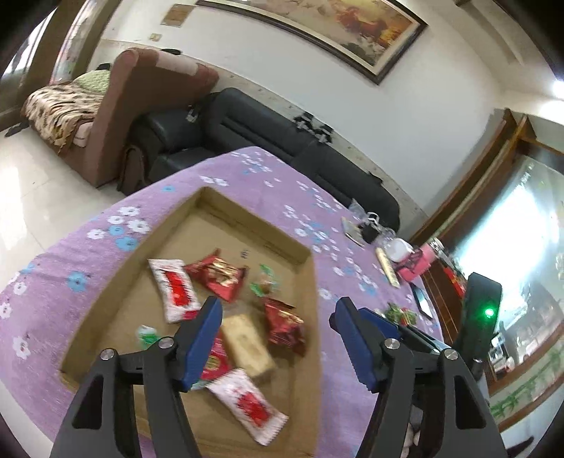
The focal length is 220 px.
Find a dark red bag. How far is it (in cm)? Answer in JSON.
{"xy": [283, 326], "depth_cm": 21.5}
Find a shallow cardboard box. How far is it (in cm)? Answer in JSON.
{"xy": [116, 293], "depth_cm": 14.0}
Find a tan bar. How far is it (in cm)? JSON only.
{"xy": [249, 342], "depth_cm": 19.3}
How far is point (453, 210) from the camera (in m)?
1.404
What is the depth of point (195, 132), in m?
1.266
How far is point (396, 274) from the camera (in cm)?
63.8
